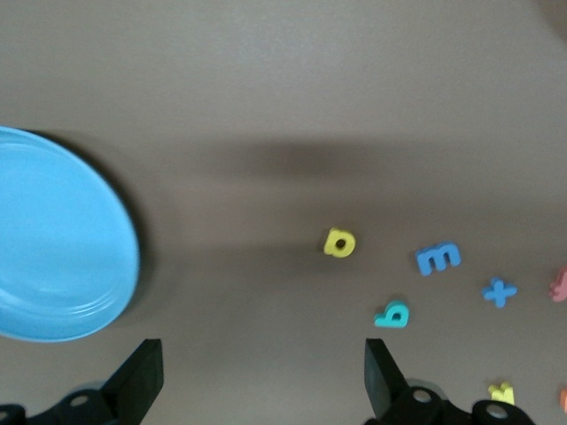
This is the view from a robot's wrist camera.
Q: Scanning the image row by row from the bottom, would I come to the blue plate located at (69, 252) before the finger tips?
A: No.
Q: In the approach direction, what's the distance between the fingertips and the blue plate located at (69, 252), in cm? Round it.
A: About 15 centimeters.
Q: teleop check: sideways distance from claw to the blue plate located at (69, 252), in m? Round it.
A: Close to 0.19 meters to the left.
